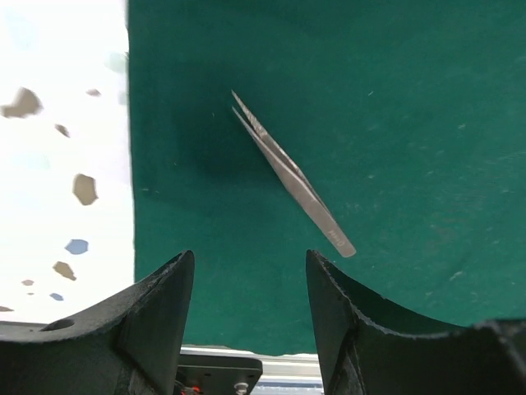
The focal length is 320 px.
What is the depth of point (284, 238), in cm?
19.6
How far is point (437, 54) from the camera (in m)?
0.134
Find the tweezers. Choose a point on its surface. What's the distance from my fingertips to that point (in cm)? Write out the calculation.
Where the fingertips would meet: pixel (250, 253), depth: about 14.8 cm
Tweezers: pixel (288, 170), depth: about 16.6 cm
Forward = object depth - fingertip depth = 16.6 - 14.8 = 1.8 cm
Right of the fingertips: about 1.8 cm
Down from the fingertips: about -4.0 cm
Straight-line distance = sqrt(forward^2 + right^2 + down^2) = sqrt(1.8^2 + 1.8^2 + (-4.0)^2) = 4.7 cm
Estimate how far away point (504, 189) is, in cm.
18.5
